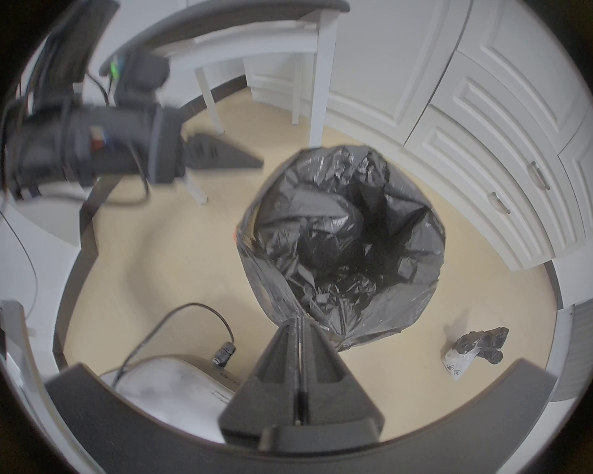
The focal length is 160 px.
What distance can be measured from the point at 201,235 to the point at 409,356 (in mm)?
663

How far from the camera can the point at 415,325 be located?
335 millimetres

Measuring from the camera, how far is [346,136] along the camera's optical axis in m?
0.582

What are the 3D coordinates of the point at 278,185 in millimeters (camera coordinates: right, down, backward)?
(-19, -55, -167)

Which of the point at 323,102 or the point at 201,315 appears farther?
the point at 201,315

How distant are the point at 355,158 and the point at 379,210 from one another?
0.079 m

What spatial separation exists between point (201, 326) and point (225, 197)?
0.372m

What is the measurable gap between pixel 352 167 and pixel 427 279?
0.530 feet

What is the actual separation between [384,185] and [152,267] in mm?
611

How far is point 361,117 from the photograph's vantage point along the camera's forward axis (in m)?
0.474

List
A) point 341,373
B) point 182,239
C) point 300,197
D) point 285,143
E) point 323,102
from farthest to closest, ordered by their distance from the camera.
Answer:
point 285,143 > point 182,239 > point 323,102 > point 300,197 > point 341,373

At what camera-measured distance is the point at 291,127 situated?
1.952 feet

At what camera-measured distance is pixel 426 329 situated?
12.85 inches

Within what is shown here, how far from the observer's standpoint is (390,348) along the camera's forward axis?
31.6cm

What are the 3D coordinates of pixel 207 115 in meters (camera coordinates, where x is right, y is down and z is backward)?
(-0.477, -0.652, -0.666)

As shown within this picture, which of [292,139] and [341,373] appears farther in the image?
[292,139]

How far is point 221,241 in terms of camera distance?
0.414m

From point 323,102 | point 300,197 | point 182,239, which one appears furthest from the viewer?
point 182,239

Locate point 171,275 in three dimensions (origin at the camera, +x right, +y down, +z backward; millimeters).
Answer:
(-353, 110, -377)

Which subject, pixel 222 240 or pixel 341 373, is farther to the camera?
pixel 222 240

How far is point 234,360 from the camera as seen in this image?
1.016 feet

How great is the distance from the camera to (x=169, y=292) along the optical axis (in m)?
0.359

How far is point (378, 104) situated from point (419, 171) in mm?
284
